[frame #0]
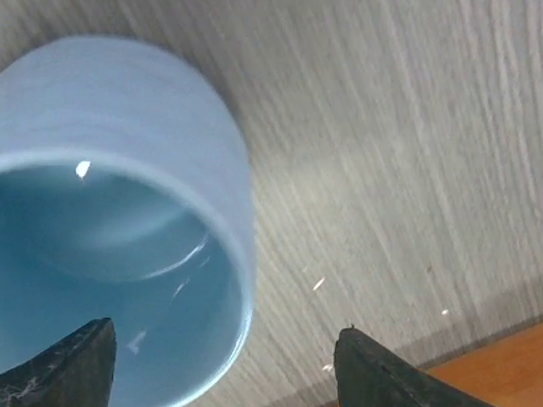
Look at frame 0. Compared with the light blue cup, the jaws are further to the right in the image.
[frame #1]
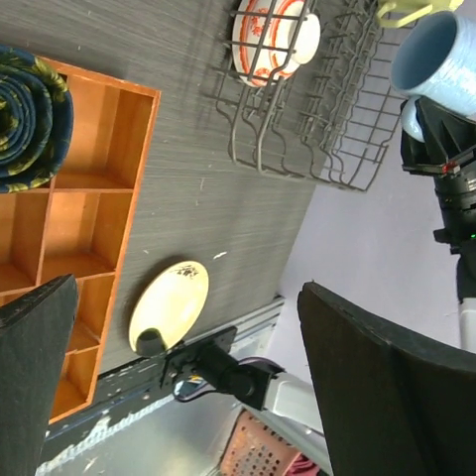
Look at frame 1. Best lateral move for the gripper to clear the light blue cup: left.
